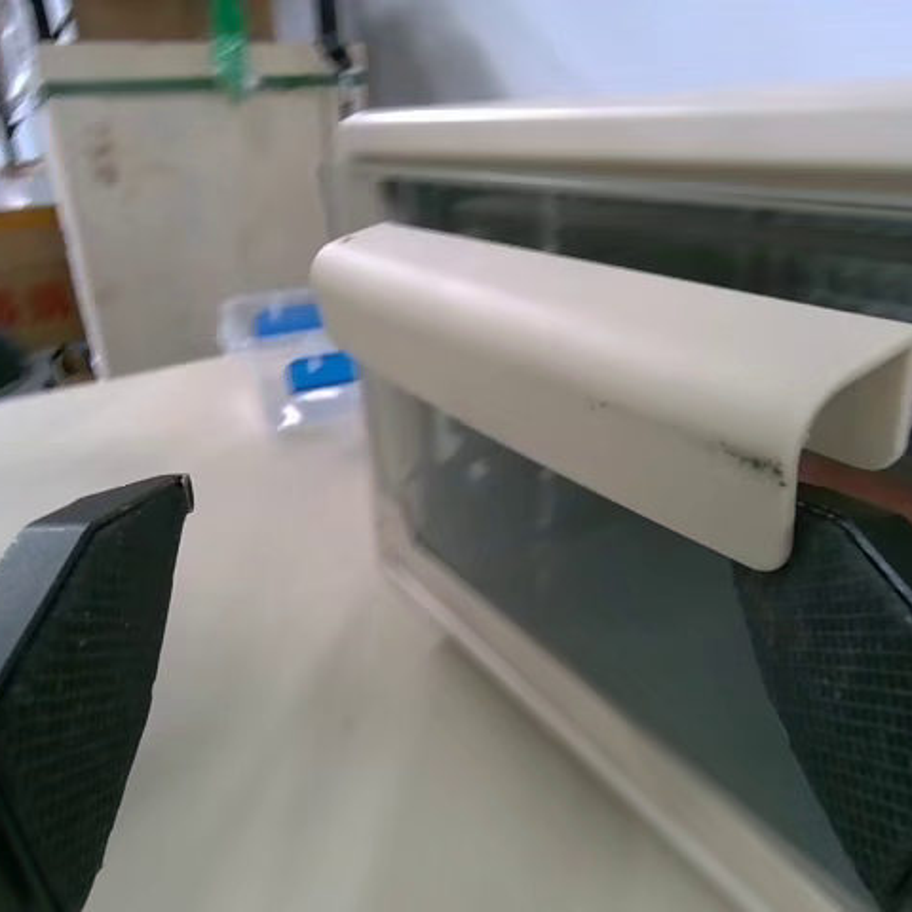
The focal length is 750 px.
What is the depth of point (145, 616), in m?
0.08
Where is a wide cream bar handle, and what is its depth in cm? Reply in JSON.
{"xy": [622, 379], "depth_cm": 9.6}
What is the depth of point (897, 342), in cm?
8.3
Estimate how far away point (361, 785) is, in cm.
25.0
